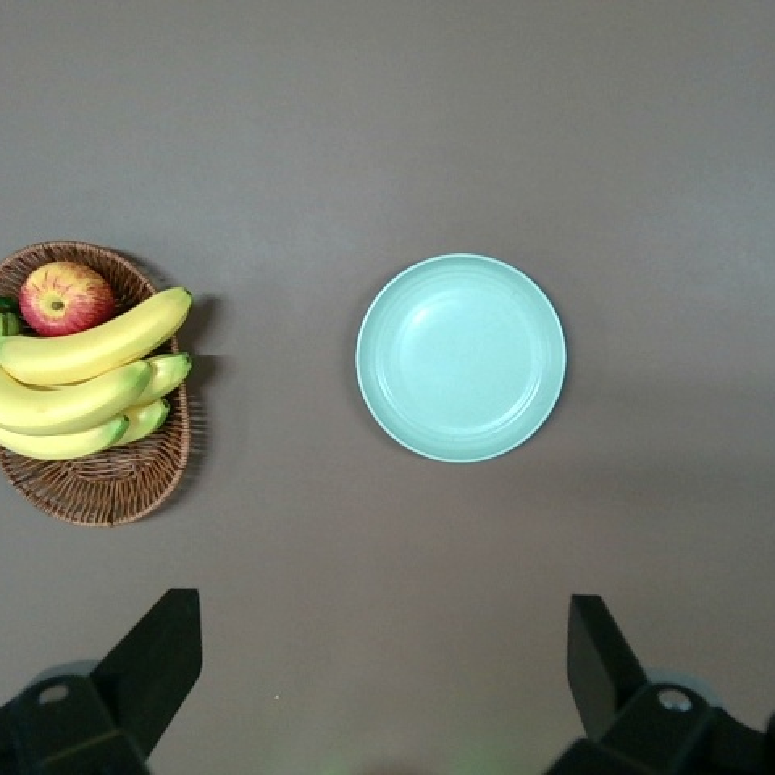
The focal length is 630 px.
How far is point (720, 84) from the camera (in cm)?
57.4
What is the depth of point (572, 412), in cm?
62.4
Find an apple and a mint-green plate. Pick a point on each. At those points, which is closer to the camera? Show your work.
Apple: at (62, 297), depth ≈ 55.0 cm
Mint-green plate: at (460, 351), depth ≈ 61.3 cm
Depths: 55.0 < 61.3
Closer: apple
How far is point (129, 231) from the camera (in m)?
0.61
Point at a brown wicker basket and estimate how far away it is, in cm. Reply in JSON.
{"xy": [108, 488], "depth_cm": 63.8}
